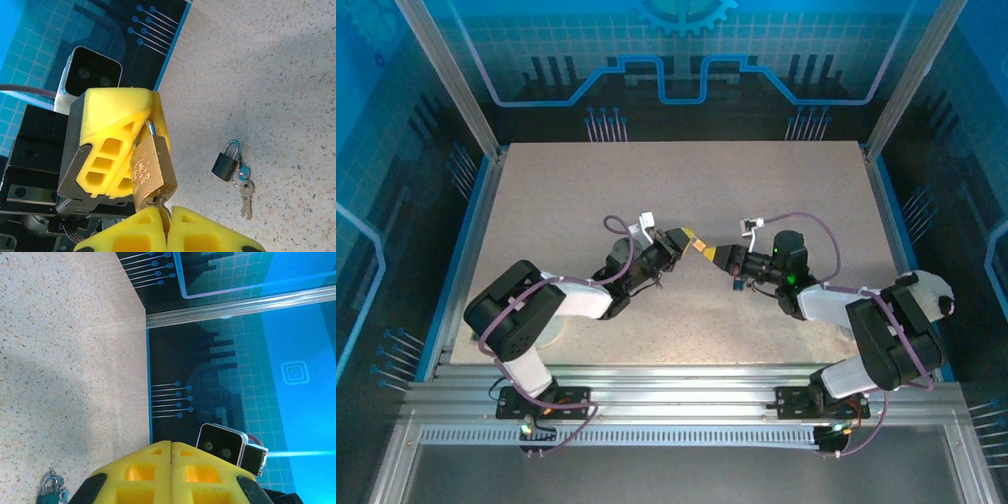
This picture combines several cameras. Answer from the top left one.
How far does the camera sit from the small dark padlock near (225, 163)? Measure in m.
Roughly 0.290 meters from the viewpoint.

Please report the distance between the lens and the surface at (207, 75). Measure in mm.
Roughly 448 millimeters.

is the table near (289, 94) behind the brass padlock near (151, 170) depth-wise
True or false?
true

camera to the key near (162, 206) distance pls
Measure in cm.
About 8.9 centimeters.

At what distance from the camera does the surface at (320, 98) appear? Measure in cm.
22.2 centimeters from the camera.

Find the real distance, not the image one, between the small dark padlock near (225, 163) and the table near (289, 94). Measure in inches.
4.2 inches or so.

